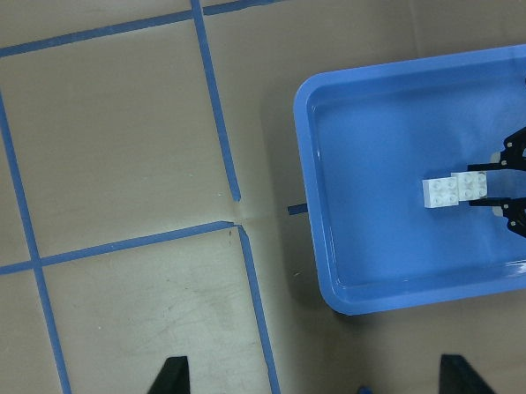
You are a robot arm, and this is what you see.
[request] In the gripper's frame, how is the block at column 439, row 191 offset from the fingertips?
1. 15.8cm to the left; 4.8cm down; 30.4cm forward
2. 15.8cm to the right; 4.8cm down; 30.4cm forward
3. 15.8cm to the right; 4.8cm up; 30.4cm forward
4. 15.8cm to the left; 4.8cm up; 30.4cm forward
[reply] 3. 15.8cm to the right; 4.8cm up; 30.4cm forward
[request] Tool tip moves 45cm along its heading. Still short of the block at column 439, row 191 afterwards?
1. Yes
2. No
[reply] 2. No
